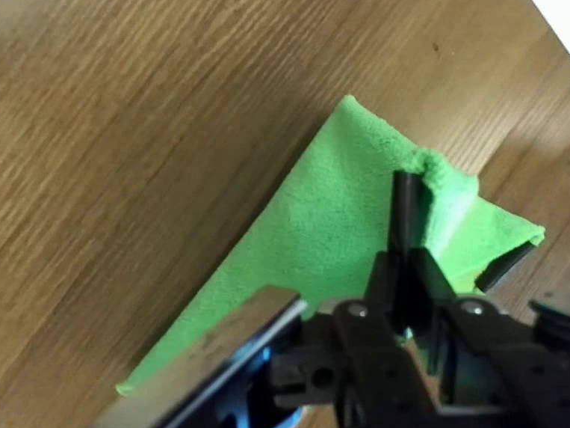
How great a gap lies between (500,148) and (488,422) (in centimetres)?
30.3

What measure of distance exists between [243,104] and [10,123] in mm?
110

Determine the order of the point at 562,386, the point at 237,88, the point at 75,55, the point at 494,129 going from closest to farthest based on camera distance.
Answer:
the point at 562,386 → the point at 75,55 → the point at 237,88 → the point at 494,129

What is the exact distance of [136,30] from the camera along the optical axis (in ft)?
0.866

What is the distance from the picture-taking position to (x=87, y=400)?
303 millimetres

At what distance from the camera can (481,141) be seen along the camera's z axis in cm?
35.5

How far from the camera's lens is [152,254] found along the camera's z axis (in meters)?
0.295

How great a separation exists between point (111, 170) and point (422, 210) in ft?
0.550

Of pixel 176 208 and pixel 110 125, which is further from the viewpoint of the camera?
pixel 176 208

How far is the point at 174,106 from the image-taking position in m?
0.279

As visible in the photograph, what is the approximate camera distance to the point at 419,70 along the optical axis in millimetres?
324

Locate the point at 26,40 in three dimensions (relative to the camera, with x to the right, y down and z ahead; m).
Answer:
(-0.113, -0.076, 0.249)

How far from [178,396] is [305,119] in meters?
0.228

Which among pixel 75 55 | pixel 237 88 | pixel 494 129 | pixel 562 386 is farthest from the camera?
pixel 494 129

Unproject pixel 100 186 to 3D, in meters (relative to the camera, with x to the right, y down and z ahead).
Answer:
(-0.091, -0.013, 0.277)

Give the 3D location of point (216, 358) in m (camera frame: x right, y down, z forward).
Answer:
(-0.013, 0.028, 0.108)

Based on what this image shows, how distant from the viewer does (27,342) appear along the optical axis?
28.4 cm

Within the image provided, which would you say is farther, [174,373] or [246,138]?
[246,138]

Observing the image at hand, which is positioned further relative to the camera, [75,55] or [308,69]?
[308,69]

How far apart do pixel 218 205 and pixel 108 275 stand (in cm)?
6.8

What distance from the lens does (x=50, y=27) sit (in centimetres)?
25.1

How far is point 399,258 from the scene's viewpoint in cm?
16.3

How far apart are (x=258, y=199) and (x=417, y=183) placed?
0.150 meters
